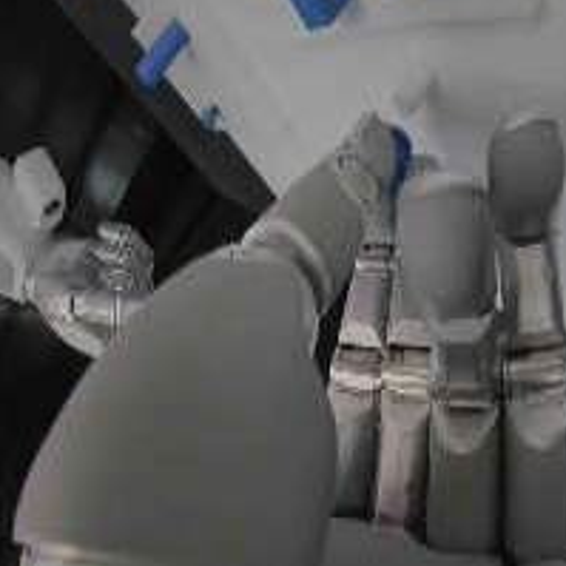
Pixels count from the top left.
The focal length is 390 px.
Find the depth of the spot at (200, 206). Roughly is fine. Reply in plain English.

It's about 1043 mm away.

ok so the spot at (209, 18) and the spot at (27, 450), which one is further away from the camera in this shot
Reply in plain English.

The spot at (27, 450).

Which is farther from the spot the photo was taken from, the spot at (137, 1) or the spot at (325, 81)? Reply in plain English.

Farther: the spot at (137, 1)

